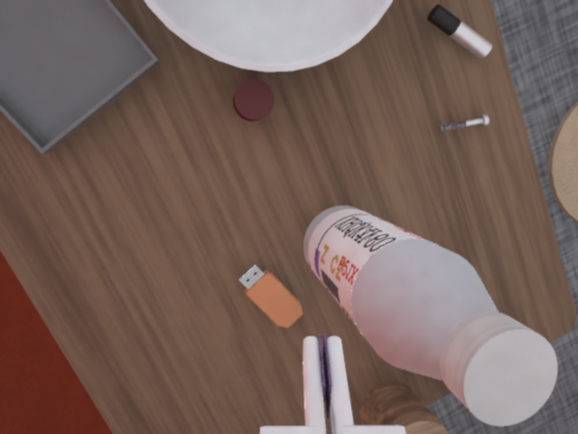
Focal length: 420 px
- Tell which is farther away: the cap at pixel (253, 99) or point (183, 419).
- point (183, 419)
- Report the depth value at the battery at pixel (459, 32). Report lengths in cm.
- 26.0 centimetres
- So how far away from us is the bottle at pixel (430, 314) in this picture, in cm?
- 14.1 centimetres
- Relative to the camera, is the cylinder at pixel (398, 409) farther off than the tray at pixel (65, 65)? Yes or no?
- yes
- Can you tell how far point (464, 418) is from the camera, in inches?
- 12.8 inches
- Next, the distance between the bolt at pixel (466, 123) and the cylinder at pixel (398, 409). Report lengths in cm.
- 19.1 centimetres
